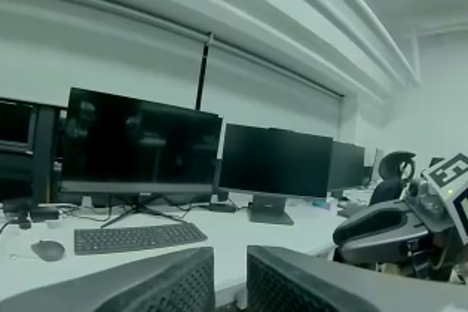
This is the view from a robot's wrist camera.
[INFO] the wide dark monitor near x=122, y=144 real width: 0.357 metres
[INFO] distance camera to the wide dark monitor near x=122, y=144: 0.768 metres
